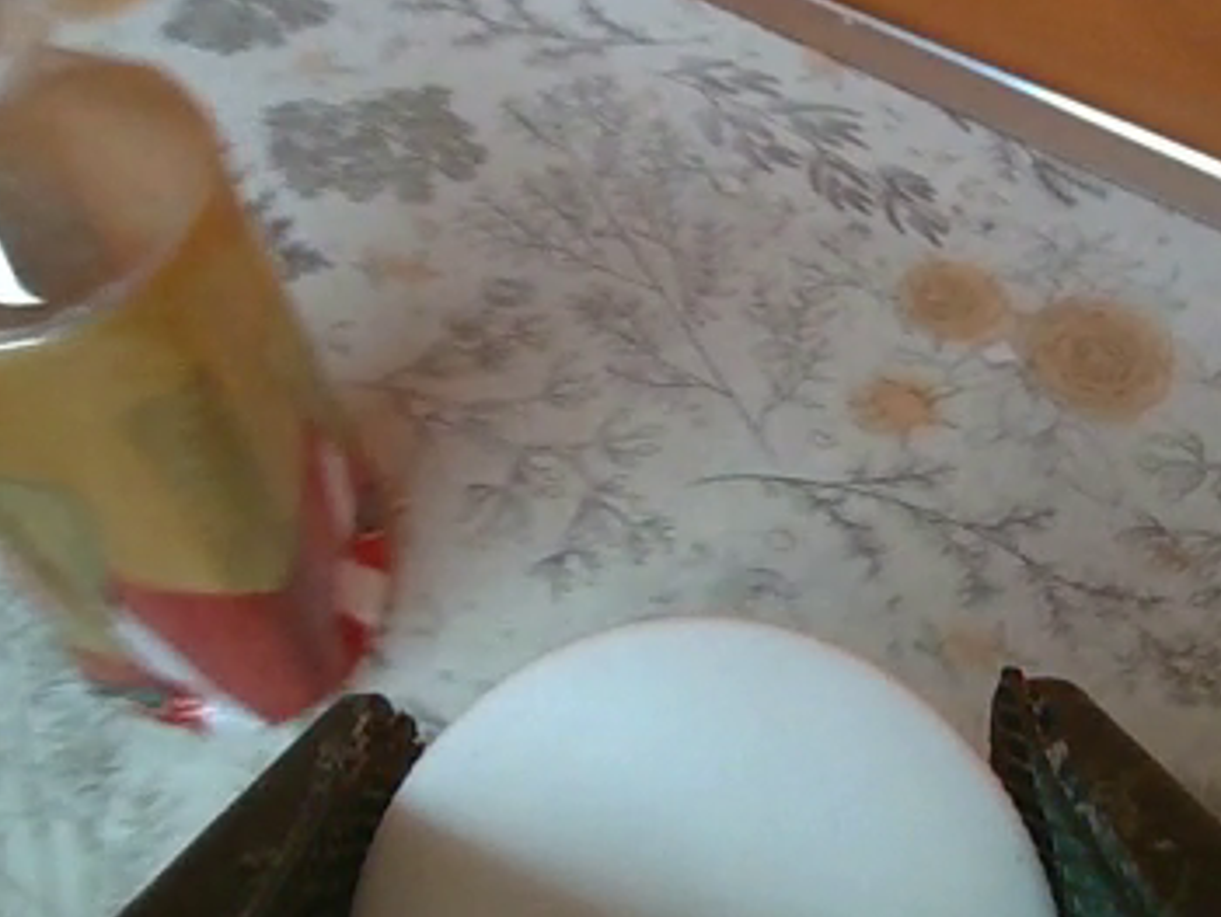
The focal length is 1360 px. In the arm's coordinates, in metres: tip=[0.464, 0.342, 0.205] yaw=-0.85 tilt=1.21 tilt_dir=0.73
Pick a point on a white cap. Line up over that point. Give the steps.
White cap: at (702, 883)
Going straight down, the gripper lands at: (696, 756)
Gap right in the image ~ 0.001 m
Gap up in the image ~ -0.013 m
Image right, in the arm's axes = (cos(yaw), sin(yaw)) = (cos(-0.85), sin(-0.85)) = (0.660, -0.751)
Image up, in the arm's axes = (-sin(yaw), cos(yaw)) = (0.751, 0.660)
Move = gap right * image right + gap up * image up = 0.001 * (0.660, -0.751) + (-0.013) * (0.751, 0.660) = (-0.009, -0.009) m
Target = tip + move = (0.464, 0.342) + (-0.009, -0.009) = (0.455, 0.333) m
Length of the move = sqrt((-0.009)**2 + (-0.009)**2) = 0.013 m
Lined up before the move (within 0.02 m)? 0.013 < 0.02, so yes
